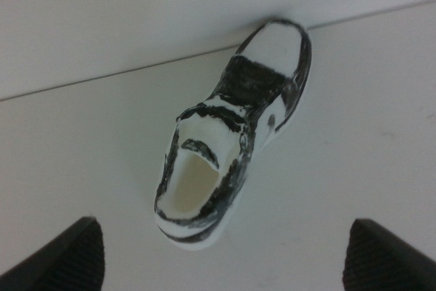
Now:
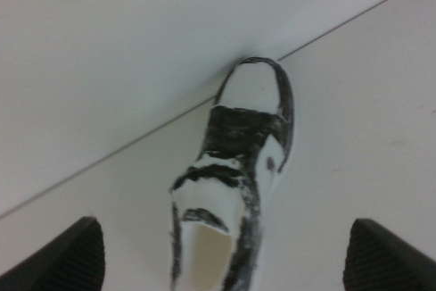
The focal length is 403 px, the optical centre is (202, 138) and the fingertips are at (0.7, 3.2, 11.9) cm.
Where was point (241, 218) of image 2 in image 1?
[233, 160]
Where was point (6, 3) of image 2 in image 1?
out of view
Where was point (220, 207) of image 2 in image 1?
[218, 145]
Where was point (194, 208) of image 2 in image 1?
[195, 139]
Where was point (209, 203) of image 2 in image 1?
[209, 139]
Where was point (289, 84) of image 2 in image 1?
[310, 54]
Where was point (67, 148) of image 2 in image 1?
[87, 54]
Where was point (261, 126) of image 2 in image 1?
[274, 85]
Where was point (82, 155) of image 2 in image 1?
[99, 64]
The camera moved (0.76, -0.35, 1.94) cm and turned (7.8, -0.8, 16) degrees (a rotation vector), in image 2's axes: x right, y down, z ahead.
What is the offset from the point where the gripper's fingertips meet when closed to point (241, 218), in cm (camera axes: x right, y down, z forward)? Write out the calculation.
Same point in image 1: (233, 160)
Lens distortion: small
With the camera's turn undone = (233, 160) rotated by (-7.8, 0.8, -16) degrees = (252, 205)
Shift in y = 205 − 218 = -13 px
Pixels from centre = 205 − 138 = 67 px
Depth = (focal length × move down − pixels from centre × move ahead) ÷ shift = (403 × (-0.35) − 67 × 1.94) ÷ (-13) = (-141.05 − 129.98) ÷ (-13) = -271.03 ÷ (-13) = 20.8 cm
Right of the camera = (x − centre x) × depth ÷ focal length = (241 − 202) × 20.8 ÷ 403 = 2.0 cm
Down from the camera = (y − centre y) × depth ÷ focal length = (218 − 138) × 20.8 ÷ 403 = 4.1 cm
Offset = (right, down, depth) − fingertips = (2.0, 4.1, 20.8) − (0.7, 3.2, 11.9) = (1.3, 0.9, 8.9) cm
Between the fingers? no
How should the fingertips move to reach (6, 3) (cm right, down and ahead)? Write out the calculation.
Same point in image 1: out of view, so can't triangulate
Depth by eye ≈ 17.1 cm
Right of the camera = (x − centre x) × depth ÷ focal length = (6 − 202) × 17.1 ÷ 403 = -8.3 cm
Down from the camera = (y − centre y) × depth ÷ focal length = (3 − 138) × 17.1 ÷ 403 = -5.7 cm
Offset = (right, down, depth) − fingertips = (-8.3, -5.7, 17.1) − (0.7, 3.2, 11.9) = (-9.0, -8.9, 5.2) cm
Between the fingers? no
